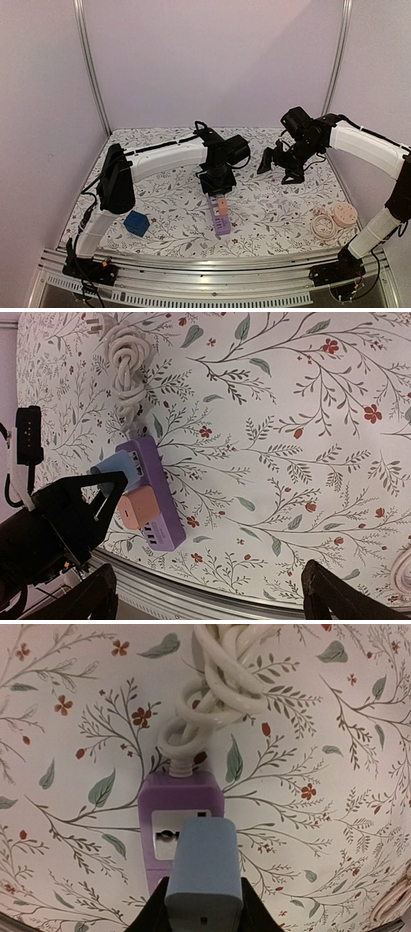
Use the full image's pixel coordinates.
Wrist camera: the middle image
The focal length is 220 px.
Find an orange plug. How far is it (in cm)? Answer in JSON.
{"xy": [138, 509], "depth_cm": 23.9}
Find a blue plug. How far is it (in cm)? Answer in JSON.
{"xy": [122, 459], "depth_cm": 23.3}
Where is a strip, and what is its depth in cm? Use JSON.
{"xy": [170, 516], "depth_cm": 28.2}
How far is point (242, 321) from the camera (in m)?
0.194
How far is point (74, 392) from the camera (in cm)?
34.2
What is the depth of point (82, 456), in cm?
37.1
